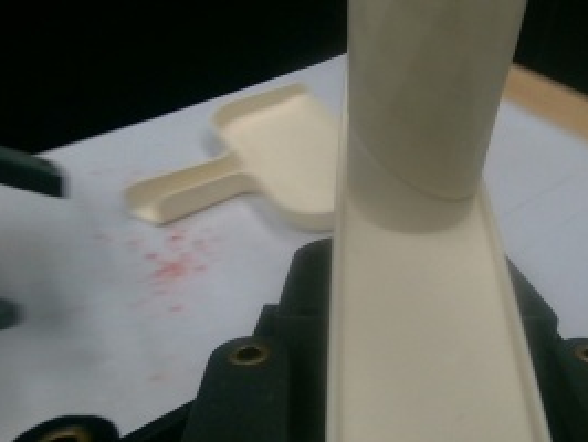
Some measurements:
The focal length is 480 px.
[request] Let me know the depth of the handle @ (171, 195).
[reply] ~316 millimeters
